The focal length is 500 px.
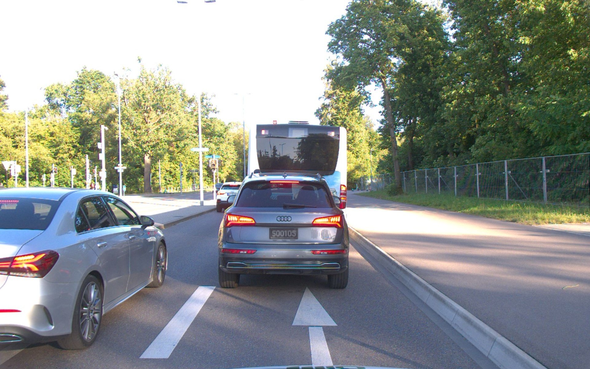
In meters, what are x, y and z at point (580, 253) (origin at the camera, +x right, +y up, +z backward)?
(4.93, -1.20, -8.73)

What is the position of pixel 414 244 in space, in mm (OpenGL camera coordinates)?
(2486, -1290, -10744)

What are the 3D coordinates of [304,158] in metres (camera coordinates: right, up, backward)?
(0.10, 0.54, -12.33)

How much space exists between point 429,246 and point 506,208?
9.15m

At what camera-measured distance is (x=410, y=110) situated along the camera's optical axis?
43.1 metres

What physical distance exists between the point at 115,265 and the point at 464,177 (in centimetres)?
2713

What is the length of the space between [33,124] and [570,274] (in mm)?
80833

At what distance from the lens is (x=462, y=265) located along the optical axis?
7.99 meters

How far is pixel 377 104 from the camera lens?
44.2 meters

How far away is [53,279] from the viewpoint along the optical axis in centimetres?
384

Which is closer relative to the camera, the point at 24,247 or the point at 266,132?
the point at 24,247

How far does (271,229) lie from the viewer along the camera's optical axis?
21.7 feet

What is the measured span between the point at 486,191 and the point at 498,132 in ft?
21.0

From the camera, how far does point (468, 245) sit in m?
10.3

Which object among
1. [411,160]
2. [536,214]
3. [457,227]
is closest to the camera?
[457,227]

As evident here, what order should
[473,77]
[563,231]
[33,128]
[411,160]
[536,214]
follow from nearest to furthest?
[563,231]
[536,214]
[473,77]
[411,160]
[33,128]

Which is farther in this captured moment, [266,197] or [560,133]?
[560,133]

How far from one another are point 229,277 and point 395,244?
490cm

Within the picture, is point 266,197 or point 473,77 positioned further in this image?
point 473,77

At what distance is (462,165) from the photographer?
33.6 metres

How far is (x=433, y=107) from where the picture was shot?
40.4m

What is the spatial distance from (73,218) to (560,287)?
18.5 ft

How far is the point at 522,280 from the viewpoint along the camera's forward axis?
6.72m
